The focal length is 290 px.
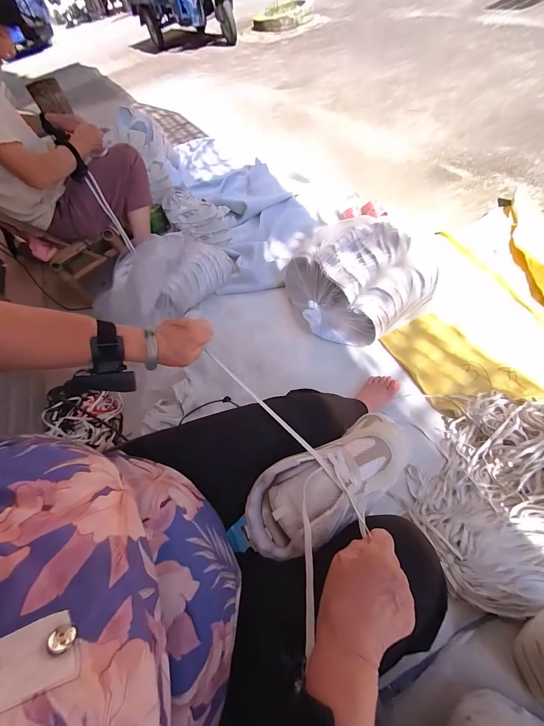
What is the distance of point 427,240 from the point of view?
1165mm

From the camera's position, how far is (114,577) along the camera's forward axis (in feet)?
0.586

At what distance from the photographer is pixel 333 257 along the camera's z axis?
0.897 meters

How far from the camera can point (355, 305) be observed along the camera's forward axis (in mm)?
866

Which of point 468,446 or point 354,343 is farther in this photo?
point 354,343

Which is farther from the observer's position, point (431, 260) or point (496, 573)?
point (431, 260)

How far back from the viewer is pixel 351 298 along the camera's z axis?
843 millimetres

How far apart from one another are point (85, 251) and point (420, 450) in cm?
137.4

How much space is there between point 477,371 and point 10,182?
1563mm

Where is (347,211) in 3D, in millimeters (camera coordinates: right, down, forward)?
(330, -658, 1245)

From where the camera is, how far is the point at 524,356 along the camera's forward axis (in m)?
0.904

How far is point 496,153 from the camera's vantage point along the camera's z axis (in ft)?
5.332

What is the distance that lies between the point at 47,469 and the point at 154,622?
129 mm

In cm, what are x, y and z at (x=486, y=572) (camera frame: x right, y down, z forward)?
(41.3, 40.3, 54.6)

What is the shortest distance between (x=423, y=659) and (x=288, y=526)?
0.484m

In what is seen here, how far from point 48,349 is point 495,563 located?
2.742 ft

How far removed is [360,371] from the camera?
88.1 centimetres

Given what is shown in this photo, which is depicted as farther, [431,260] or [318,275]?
[431,260]

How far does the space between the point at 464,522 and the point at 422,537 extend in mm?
324

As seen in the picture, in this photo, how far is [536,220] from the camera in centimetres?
121.0

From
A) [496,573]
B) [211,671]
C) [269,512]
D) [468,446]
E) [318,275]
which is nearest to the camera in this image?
[211,671]

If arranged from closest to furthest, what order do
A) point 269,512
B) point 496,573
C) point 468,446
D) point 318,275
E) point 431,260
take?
point 269,512, point 496,573, point 468,446, point 318,275, point 431,260

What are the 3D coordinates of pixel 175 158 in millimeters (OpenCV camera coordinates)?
(-610, -1296, 1828)
